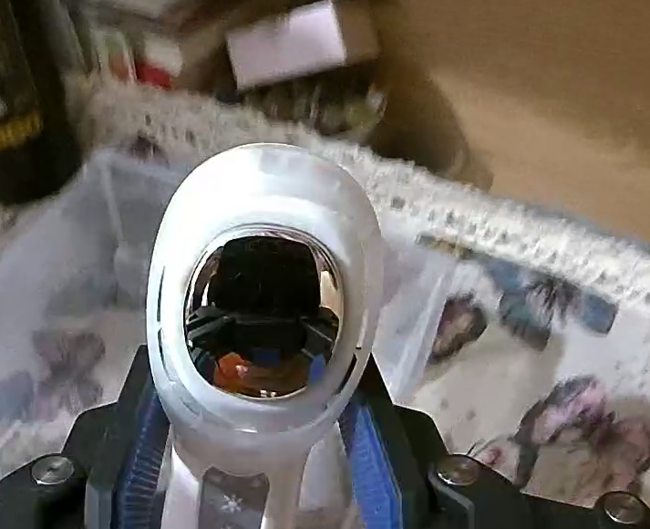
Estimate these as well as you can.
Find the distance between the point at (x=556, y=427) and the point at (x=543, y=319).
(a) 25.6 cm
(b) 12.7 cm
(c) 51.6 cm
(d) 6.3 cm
d
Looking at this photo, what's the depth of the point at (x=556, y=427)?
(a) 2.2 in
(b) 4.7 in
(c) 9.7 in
c
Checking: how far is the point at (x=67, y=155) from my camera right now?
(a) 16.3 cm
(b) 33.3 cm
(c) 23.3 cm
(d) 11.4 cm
b
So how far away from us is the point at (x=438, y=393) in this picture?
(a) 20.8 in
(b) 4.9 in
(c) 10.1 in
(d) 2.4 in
c
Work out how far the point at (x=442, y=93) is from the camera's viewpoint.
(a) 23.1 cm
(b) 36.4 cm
b
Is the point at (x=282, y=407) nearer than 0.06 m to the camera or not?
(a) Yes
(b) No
b
